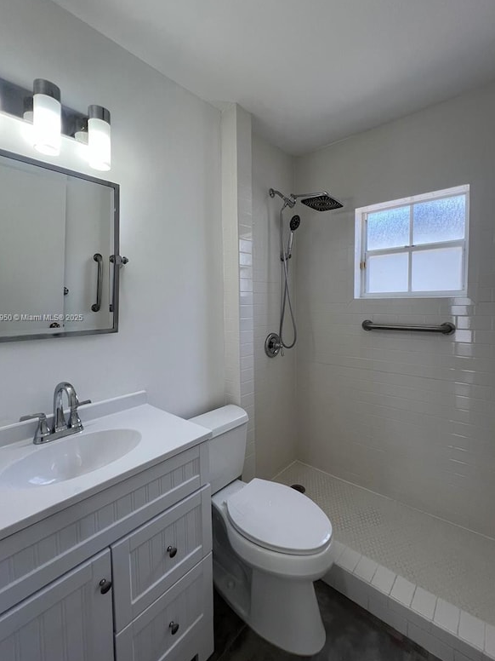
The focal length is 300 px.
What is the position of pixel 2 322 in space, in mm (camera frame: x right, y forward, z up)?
(-833, 1008, 30)

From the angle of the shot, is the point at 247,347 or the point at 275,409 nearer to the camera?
the point at 247,347

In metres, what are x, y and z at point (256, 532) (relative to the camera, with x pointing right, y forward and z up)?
(0.03, 1.23, -0.80)

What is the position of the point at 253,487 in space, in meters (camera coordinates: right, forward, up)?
(0.03, 1.49, -0.76)

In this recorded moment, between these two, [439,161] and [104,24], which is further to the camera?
[439,161]

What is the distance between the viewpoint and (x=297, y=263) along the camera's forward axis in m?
2.41

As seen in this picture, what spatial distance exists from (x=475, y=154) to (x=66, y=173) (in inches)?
80.4

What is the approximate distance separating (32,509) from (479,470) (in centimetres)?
211

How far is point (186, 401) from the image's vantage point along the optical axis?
5.46 feet

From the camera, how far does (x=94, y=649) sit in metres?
0.87

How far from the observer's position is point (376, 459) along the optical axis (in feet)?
6.98

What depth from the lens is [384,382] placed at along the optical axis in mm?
2040

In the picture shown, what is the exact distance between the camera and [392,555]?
64.3 inches

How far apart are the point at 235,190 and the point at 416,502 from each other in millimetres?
2259

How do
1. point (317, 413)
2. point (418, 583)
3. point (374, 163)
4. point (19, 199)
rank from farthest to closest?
point (317, 413)
point (374, 163)
point (418, 583)
point (19, 199)

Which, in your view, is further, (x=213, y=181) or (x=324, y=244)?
(x=324, y=244)

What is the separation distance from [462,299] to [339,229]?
2.94 feet

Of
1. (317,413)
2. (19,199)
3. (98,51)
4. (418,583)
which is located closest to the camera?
(19,199)

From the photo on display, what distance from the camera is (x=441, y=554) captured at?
1649 millimetres

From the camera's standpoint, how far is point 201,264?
169 centimetres

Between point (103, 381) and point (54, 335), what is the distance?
286 mm

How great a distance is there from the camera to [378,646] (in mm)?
1307

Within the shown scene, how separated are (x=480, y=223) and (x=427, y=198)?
1.22ft
